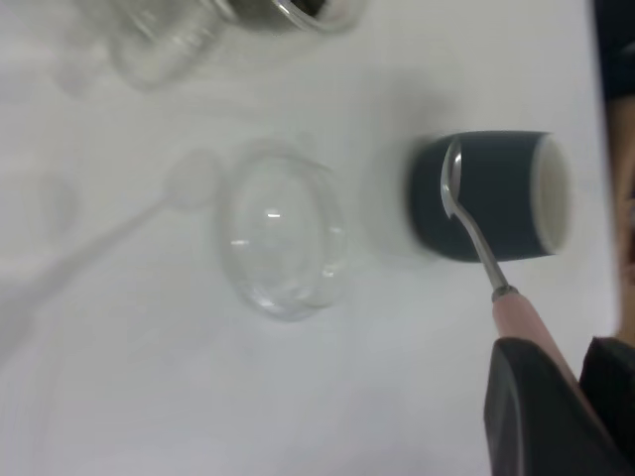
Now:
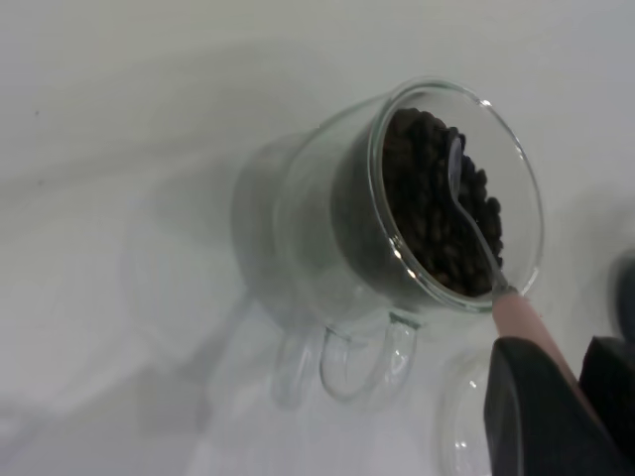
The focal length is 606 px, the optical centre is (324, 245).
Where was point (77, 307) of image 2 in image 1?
out of view
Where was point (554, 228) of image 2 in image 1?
[381, 81]
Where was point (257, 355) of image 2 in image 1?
[53, 29]
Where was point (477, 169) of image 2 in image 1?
out of view
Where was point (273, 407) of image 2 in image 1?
[58, 90]
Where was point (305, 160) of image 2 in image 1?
out of view
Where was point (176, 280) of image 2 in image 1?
out of view
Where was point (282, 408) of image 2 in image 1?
[68, 96]
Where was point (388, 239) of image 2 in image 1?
out of view
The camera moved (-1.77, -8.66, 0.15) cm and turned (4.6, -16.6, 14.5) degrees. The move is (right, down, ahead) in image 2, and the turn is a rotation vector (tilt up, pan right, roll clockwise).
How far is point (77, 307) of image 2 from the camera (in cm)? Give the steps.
Same point in image 1: out of view, so can't triangulate
Depth ≈ 21.5 cm
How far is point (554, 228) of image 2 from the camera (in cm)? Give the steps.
Same point in image 1: (381, 81)
Lens distortion: small
Corrected for the turn = (381, 81) rotated by (-4.6, 16.6, -14.5) degrees = (523, 91)
Disparity in y = 91 - 228 = -137 px
Pixels from centre = 91 - 245 = -154 px
Depth = (focal length * move down - pixels from centre * move ahead) / disparity = (606 * (-8.66) - (-154) * 0.15) / (-137) = (-5247.96 - (-23.1)) / (-137) = -5224.86 / (-137) = 38.1 cm
